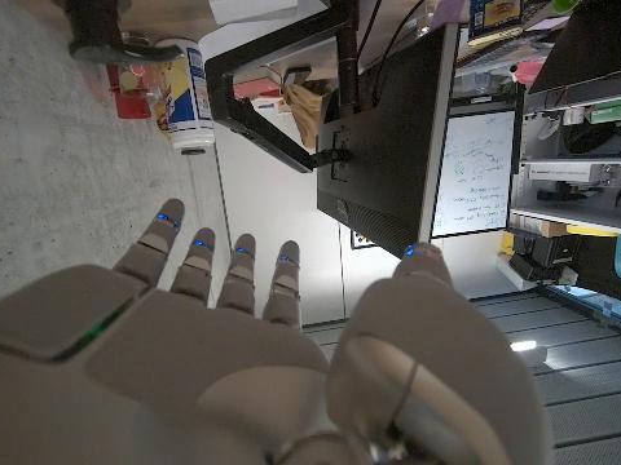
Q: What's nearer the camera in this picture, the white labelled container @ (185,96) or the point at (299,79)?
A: The white labelled container @ (185,96) is closest.
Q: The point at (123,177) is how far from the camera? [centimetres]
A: Depth: 71.1 centimetres.
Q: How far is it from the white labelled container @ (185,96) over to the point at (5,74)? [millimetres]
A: That's roughly 305 millimetres.
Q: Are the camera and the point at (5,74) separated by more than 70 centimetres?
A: No
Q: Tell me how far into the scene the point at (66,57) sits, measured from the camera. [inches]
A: Around 21.5 inches.
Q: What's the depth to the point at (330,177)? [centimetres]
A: Maybe 85.0 centimetres.
